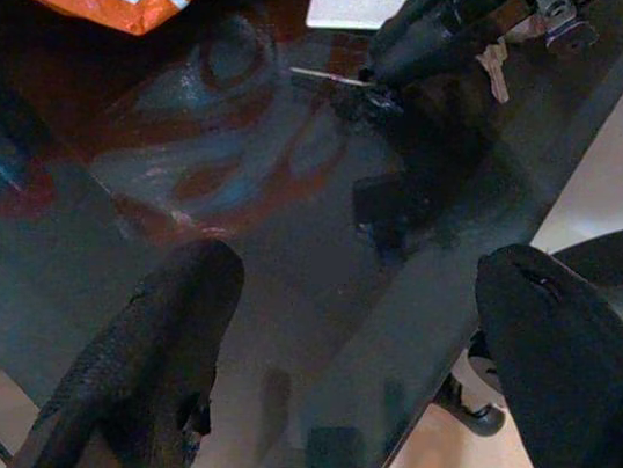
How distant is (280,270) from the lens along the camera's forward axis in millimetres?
207

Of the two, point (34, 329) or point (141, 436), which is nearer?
point (141, 436)

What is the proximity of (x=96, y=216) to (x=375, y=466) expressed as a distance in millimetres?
162

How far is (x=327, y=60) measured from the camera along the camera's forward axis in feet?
0.810

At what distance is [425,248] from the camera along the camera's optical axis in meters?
0.212

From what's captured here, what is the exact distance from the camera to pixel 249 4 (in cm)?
26.5

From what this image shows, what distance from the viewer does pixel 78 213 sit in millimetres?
217

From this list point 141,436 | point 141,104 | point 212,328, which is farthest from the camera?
point 141,104

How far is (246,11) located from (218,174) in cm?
10.5

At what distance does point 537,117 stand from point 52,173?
0.798 feet

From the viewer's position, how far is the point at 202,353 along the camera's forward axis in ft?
0.261

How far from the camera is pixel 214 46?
0.254m

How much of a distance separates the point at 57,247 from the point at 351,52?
6.83 inches

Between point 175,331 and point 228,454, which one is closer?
point 175,331

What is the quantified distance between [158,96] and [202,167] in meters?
0.050

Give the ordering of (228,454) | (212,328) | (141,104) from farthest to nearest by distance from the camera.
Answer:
(141,104), (228,454), (212,328)

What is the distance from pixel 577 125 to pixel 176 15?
0.226 meters

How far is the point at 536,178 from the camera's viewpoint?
0.747 ft

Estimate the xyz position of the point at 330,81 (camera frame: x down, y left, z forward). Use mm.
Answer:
(-79, -10, 243)

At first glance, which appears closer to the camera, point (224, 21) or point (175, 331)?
point (175, 331)

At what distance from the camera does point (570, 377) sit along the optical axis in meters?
0.069

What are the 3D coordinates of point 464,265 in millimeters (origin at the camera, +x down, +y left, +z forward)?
(14, -69, 210)

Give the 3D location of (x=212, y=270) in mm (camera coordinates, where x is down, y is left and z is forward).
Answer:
(7, 18, 87)
